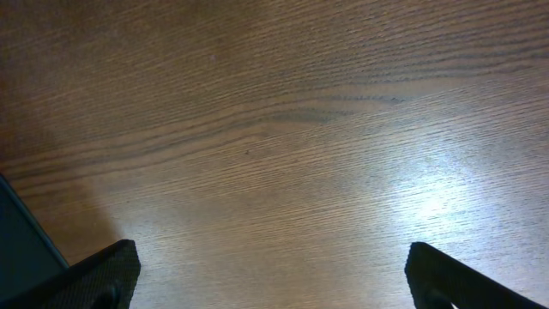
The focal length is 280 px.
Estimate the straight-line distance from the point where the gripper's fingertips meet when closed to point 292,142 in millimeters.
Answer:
120

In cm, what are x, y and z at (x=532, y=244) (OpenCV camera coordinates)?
(21.2, 7.4, 22.5)

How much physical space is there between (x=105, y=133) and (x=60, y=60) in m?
0.06

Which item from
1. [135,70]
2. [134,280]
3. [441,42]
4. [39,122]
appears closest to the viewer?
[134,280]

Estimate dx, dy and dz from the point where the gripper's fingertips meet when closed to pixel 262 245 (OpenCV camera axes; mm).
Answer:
(-8, 46, 151)

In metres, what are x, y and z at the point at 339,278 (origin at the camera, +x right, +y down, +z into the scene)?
(0.062, 0.115, 0.255)

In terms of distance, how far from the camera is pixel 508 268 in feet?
0.78

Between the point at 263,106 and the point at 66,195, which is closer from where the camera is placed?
the point at 263,106

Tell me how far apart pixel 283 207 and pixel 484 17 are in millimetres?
183

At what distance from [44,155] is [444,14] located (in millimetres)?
309

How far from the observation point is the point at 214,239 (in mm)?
247

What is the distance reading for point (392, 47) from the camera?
175mm

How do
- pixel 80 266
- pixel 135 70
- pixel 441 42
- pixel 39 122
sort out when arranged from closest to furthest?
pixel 80 266 < pixel 441 42 < pixel 135 70 < pixel 39 122

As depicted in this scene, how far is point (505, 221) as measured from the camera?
219mm

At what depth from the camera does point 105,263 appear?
0.252 ft

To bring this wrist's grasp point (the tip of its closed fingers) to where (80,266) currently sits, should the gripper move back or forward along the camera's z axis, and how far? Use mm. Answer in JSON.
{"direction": "back", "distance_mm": 23}

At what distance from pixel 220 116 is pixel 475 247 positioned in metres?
0.23

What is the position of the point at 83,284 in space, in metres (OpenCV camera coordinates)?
(-0.047, 0.033, 0.069)

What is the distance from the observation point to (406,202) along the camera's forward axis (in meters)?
0.22

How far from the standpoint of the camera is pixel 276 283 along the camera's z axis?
26.3 centimetres

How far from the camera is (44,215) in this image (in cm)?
25.1

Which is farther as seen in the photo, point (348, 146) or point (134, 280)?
point (348, 146)

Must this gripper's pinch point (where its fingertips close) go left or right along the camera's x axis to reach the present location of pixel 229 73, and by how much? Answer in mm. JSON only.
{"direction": "left", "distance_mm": 29}

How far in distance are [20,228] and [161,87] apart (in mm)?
186

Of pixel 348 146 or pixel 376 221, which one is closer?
pixel 348 146

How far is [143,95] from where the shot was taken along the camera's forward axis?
0.655ft

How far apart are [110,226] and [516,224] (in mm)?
342
